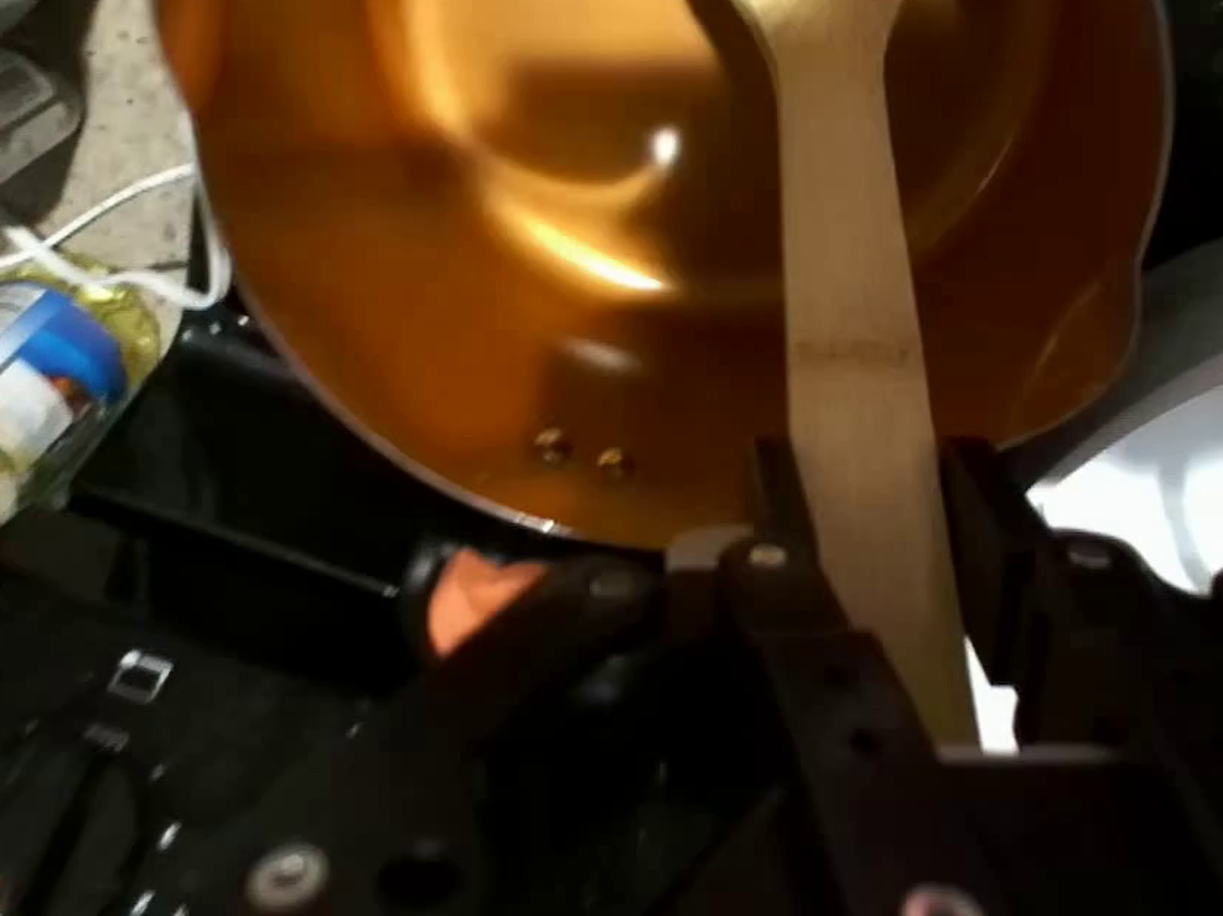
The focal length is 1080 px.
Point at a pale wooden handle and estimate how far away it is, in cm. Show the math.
Location: (852, 324)
Opposite edges: (790, 410), (928, 390)
Apparent span = √((928 − 790)² + (410 − 390)²) = 139 px
Real span ≈ 2.2 cm
Depth = focal length × real span / apparent span = 1080 × 2.2 / 139 = 17.1 cm
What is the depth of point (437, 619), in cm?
32.5
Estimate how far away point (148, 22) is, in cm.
44.1
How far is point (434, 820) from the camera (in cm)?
8.6
